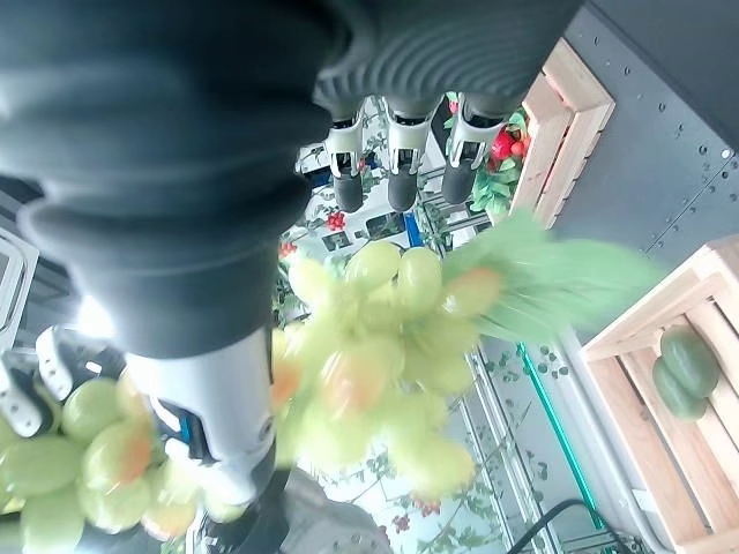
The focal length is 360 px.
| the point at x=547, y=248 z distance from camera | 0.15 m. |
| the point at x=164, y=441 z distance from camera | 0.08 m. |
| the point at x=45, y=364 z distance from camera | 0.15 m. |
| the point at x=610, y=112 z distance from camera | 0.55 m. |
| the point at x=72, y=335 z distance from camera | 0.16 m. |
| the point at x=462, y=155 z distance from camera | 0.15 m. |
